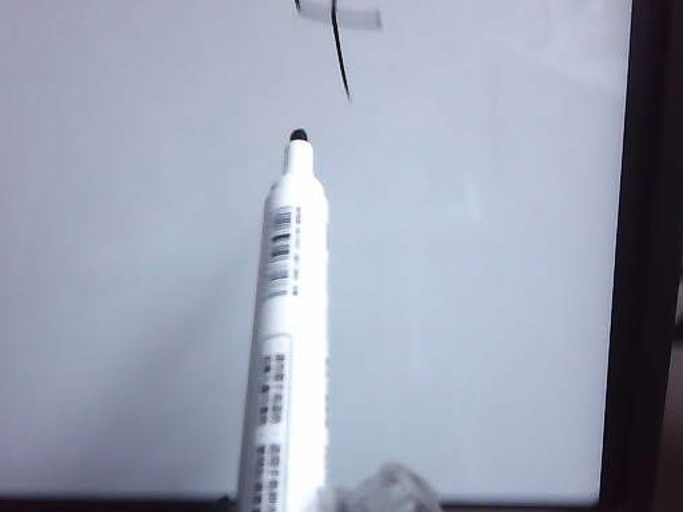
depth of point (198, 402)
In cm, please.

51.6 centimeters.

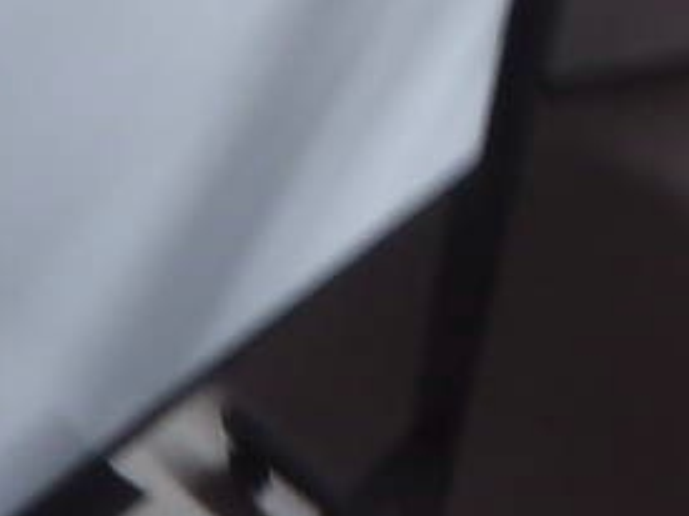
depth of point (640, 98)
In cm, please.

187.7 centimeters.

